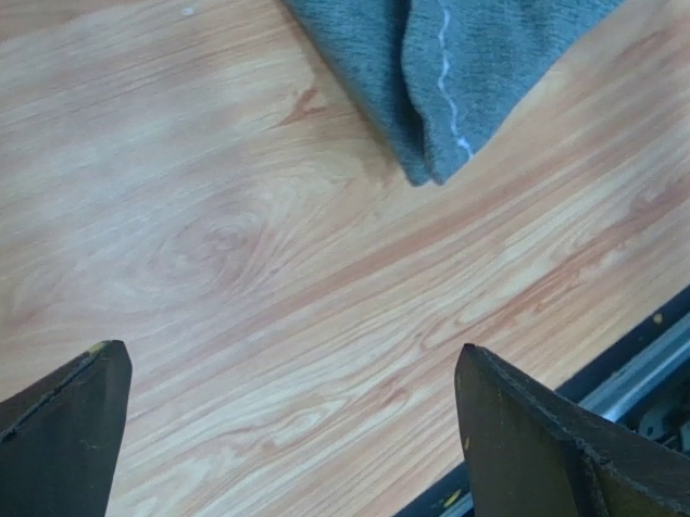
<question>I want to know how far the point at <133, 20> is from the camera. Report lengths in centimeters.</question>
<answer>24.5 cm or so.</answer>
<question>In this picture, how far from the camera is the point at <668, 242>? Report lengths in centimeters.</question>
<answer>That's 46.6 cm.</answer>
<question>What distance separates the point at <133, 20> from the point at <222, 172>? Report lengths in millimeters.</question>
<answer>That's roughly 64 mm.</answer>
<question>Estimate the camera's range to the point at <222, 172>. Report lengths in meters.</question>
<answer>The camera is 0.273 m from the point at <222, 172>.</answer>
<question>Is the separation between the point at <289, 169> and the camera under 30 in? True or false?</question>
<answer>true</answer>
